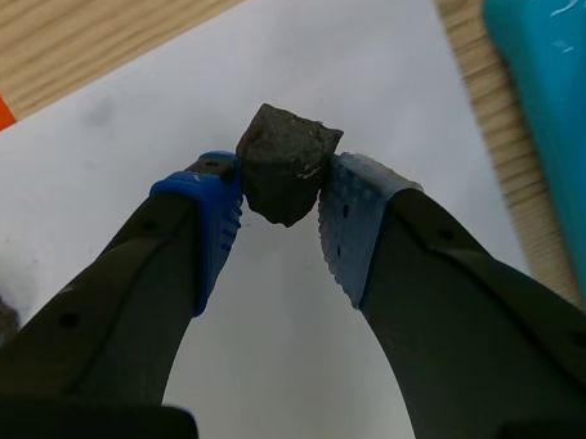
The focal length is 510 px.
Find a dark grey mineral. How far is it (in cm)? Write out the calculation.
Position in the image: (285, 161)
Endpoints: (236, 148), (323, 183)
Span in pixels = √((323 - 236)² + (183 - 148)²) = 94 px
Real span ≈ 2.5 cm
Depth = focal length × real span / span in pixels = 510 × 2.5 / 94 = 13.6 cm
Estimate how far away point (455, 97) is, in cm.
13.9
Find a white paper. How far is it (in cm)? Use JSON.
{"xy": [132, 161], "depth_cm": 14.3}
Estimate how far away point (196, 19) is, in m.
0.13
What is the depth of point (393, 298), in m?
0.11
